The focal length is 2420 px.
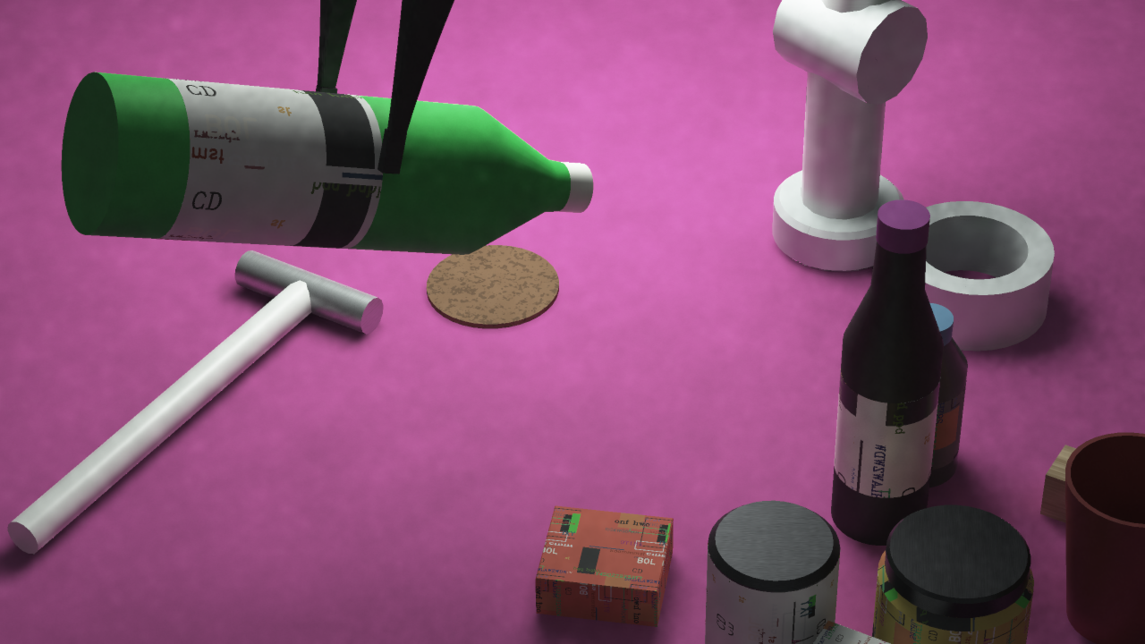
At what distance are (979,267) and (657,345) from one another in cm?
24.7

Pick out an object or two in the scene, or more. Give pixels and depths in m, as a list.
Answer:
- jar (954, 580): 1.335 m
- hammer (198, 386): 1.608 m

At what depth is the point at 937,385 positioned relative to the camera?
145.1cm

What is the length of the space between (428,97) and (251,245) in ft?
0.762

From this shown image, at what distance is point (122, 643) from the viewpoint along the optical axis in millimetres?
1451

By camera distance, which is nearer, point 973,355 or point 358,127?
point 358,127

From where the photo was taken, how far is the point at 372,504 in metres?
1.547

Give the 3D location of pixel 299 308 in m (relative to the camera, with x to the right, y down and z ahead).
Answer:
(-0.190, -0.010, 1.681)

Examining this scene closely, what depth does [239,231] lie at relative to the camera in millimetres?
1328

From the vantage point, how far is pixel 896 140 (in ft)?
6.142

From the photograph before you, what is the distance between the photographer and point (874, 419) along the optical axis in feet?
4.758

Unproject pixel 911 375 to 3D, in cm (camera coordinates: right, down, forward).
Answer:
(20.0, 3.1, 142.8)

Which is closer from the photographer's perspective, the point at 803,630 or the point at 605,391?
the point at 803,630

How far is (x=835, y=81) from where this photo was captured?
1653 mm

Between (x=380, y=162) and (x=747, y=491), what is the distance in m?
0.362

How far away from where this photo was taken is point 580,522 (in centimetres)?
148.6

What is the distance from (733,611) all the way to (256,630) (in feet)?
0.992

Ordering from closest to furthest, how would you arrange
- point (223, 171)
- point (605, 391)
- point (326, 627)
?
point (223, 171) → point (326, 627) → point (605, 391)
